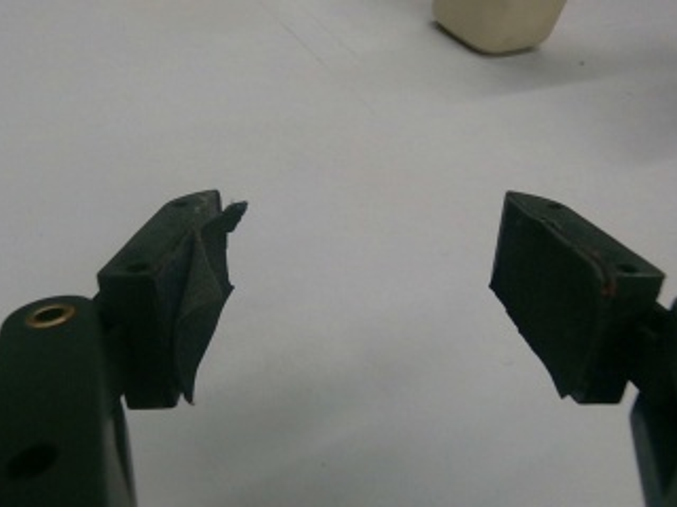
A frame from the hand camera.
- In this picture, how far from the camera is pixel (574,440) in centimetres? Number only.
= 15.4
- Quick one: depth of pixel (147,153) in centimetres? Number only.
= 22.2
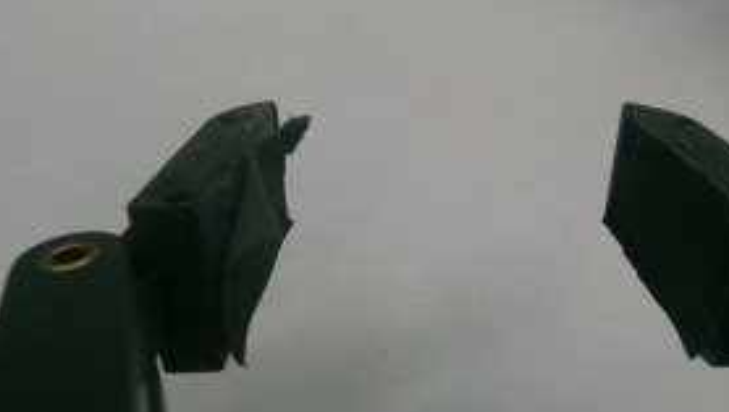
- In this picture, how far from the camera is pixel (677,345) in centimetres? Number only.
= 16.1
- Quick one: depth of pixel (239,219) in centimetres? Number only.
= 8.8
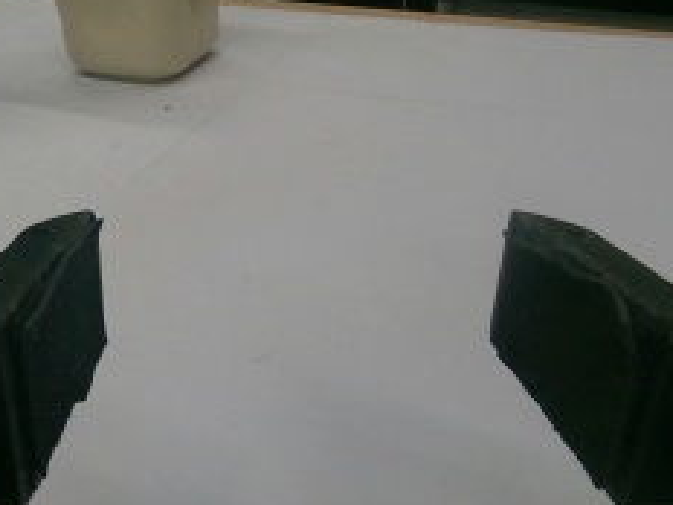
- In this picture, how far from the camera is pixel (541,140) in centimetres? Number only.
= 31.2
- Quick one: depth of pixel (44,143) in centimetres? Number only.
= 29.7
